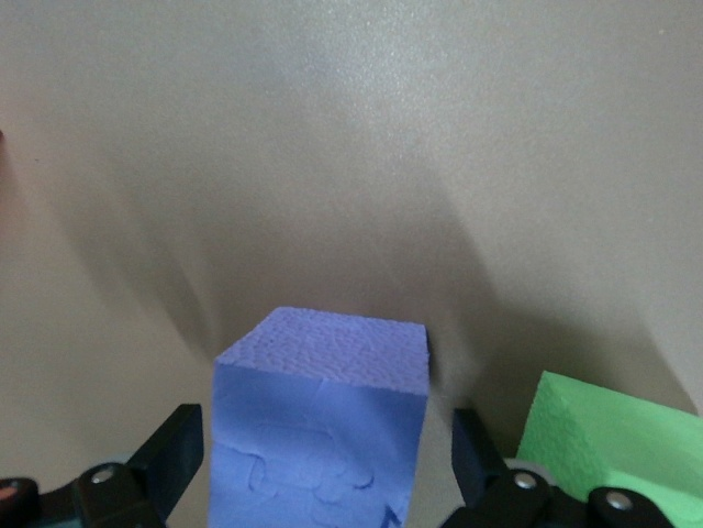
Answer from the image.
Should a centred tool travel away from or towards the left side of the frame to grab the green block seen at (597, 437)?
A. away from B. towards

A

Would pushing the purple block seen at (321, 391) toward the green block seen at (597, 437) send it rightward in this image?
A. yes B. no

A

